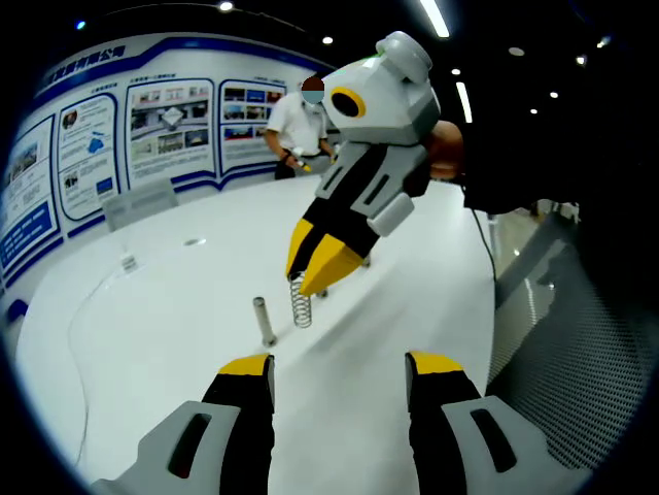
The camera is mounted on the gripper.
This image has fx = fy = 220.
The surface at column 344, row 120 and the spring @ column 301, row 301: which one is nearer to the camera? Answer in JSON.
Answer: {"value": "surface at column 344, row 120"}
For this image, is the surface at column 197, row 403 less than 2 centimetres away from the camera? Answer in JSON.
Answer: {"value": false}
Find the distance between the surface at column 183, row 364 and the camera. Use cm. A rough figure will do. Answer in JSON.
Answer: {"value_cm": 17}
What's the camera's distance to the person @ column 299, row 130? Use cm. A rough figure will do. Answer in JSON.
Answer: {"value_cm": 138}
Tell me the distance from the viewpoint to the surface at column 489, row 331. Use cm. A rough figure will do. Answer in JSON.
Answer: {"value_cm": 21}
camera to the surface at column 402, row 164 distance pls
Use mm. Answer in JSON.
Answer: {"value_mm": 132}
